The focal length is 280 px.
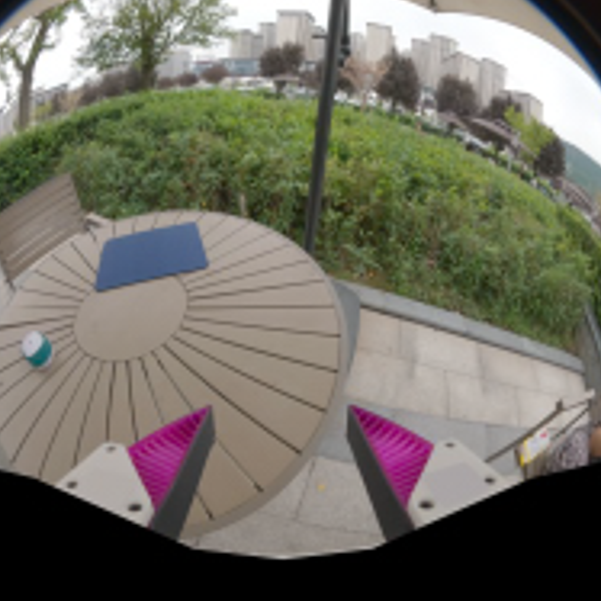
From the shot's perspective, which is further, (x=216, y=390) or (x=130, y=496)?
(x=216, y=390)

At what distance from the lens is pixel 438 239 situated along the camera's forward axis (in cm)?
156.4

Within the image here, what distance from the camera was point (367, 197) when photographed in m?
1.562

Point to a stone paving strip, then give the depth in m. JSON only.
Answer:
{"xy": [454, 364], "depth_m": 1.434}

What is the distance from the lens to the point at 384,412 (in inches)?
46.99

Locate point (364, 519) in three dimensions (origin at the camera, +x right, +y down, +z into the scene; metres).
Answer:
(0.258, 0.817, 0.792)

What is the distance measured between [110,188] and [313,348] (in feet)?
8.140

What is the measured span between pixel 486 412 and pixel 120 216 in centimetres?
307.8

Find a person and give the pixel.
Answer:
(592,435)

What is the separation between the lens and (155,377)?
0.358 meters

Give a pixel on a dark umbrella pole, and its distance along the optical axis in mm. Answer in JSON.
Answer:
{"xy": [322, 123], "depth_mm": 799}

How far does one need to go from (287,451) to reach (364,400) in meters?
1.017

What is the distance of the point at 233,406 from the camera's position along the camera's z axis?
34.8cm

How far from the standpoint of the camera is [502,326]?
5.526ft

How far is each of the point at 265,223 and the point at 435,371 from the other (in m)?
1.385

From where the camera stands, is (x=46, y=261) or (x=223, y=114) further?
(x=223, y=114)

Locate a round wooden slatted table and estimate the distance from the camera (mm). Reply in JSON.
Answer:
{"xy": [197, 348], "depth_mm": 407}

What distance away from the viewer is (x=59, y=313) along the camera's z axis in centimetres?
40.0

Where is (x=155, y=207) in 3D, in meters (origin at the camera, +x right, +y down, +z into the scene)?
(-1.172, -0.773, 1.998)

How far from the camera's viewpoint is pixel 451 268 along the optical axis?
1.636 meters

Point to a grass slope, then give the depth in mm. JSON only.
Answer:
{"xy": [406, 204], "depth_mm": 1517}

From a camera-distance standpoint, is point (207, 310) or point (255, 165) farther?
point (255, 165)

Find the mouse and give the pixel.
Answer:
(36, 351)
